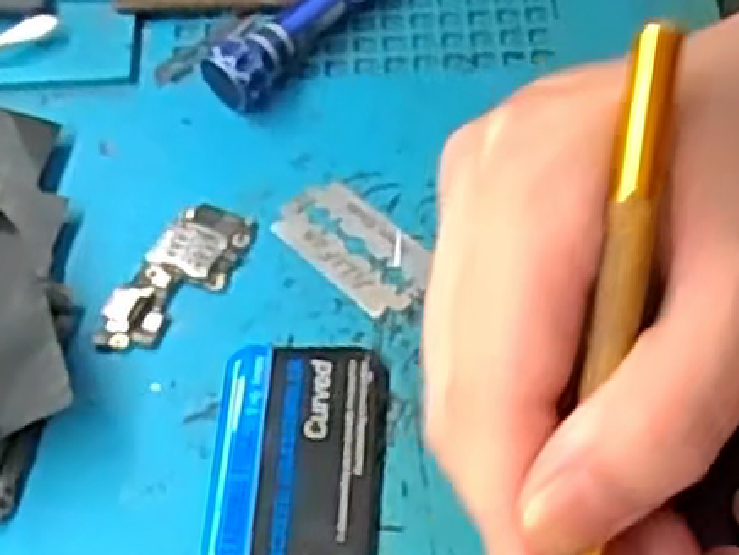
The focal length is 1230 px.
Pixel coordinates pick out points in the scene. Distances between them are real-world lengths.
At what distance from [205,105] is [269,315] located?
0.07 meters

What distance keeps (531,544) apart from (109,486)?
0.350ft

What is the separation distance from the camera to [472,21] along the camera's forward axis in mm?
344

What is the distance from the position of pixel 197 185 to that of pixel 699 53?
0.473 ft

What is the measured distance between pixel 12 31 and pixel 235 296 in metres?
0.10

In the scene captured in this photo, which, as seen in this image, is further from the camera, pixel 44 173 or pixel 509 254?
pixel 44 173

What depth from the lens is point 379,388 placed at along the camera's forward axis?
0.28 m

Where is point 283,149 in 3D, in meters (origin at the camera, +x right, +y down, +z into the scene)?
(-0.021, -0.032, 0.321)

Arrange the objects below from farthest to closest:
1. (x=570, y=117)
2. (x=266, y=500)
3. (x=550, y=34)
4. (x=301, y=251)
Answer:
(x=550, y=34) > (x=301, y=251) > (x=266, y=500) > (x=570, y=117)

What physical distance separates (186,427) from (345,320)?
0.145ft

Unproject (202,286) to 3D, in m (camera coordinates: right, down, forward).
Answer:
(-0.039, 0.002, 0.297)

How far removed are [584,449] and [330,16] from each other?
0.17 m

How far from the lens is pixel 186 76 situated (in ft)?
1.10

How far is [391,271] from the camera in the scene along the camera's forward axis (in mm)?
297

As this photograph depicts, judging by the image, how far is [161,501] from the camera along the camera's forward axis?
0.877ft

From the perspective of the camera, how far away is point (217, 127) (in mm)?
326

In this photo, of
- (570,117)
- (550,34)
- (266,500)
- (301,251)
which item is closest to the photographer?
(570,117)

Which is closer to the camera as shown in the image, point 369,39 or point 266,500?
point 266,500

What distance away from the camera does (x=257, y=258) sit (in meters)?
0.30

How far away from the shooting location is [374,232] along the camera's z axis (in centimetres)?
30.3

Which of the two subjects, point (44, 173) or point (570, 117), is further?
point (44, 173)

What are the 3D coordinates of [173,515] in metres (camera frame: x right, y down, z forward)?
(-0.041, 0.051, 0.265)

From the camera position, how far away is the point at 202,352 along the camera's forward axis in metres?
0.29
